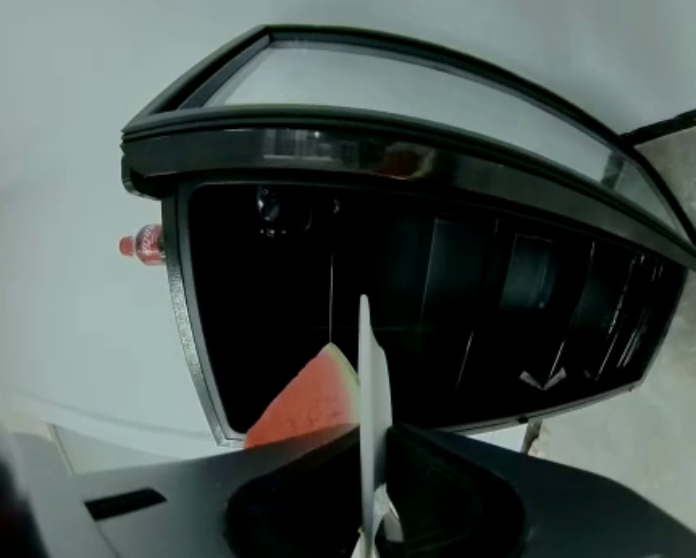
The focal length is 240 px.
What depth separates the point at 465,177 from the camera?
201 mm

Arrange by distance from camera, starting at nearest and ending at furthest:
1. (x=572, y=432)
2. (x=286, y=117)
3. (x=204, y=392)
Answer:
(x=286, y=117)
(x=204, y=392)
(x=572, y=432)

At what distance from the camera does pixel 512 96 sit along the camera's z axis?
1.341 ft

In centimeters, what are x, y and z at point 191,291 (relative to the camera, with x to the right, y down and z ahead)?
(-17.7, 1.1, 25.9)

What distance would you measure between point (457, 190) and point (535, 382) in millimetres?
456

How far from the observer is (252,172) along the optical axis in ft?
0.721

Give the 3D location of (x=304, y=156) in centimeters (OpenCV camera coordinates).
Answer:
(-3.8, -10.1, 19.5)

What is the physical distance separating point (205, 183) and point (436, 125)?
0.218 m

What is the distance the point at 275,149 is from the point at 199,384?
29.3 cm

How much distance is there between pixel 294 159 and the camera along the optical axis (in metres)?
0.197

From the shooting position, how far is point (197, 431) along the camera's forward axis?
65.7cm

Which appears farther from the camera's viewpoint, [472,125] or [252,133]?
[472,125]

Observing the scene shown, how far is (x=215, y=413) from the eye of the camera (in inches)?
11.83

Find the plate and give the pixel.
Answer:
(365,413)

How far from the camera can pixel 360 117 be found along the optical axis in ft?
0.575

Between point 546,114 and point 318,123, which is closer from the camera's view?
point 318,123

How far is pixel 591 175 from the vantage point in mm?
492

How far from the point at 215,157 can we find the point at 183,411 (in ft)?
2.599

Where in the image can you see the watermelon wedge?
(306, 401)
